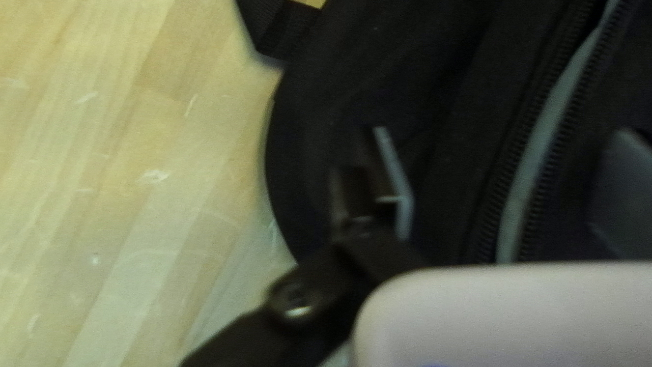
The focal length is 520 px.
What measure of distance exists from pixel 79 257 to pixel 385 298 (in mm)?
170

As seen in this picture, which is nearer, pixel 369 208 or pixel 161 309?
pixel 369 208

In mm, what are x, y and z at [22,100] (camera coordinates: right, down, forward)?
(-109, -30, 176)

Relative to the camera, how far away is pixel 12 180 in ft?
0.607

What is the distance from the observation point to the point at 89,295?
8.85 inches

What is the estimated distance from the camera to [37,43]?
172 mm

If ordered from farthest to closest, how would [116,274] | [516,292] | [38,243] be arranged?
[116,274]
[38,243]
[516,292]

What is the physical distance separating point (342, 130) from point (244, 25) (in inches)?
2.52

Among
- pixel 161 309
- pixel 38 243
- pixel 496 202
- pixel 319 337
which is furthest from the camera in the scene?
pixel 161 309

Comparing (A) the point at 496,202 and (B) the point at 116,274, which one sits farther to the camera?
(B) the point at 116,274

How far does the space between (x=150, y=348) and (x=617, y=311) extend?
0.228 m

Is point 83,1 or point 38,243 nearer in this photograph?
point 83,1

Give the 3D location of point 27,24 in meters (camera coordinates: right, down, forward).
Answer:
(-0.103, -0.055, 0.167)

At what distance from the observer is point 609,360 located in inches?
2.90

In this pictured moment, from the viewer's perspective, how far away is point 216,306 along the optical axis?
0.899 feet

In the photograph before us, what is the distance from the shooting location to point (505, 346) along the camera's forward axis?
0.256 ft

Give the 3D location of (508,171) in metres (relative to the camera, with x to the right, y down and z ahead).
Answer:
(0.055, -0.004, 0.161)

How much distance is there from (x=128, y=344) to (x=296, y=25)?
0.172 meters

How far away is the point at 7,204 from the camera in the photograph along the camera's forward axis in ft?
0.616

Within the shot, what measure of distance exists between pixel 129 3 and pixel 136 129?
1.99 inches

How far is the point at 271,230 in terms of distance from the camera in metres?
0.276

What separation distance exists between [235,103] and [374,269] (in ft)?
0.468

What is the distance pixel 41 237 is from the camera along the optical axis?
201 millimetres
